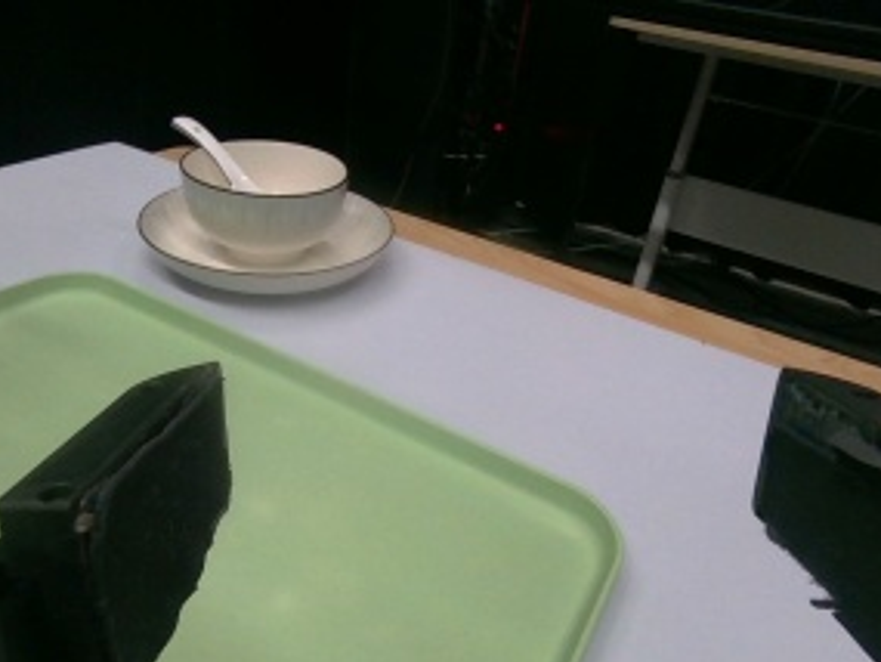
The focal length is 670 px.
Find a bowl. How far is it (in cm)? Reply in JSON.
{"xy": [273, 224], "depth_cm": 43.2}
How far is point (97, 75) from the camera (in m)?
1.192
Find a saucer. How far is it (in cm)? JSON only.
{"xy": [341, 255], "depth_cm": 48.1}
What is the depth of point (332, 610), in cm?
25.5
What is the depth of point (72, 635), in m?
0.069
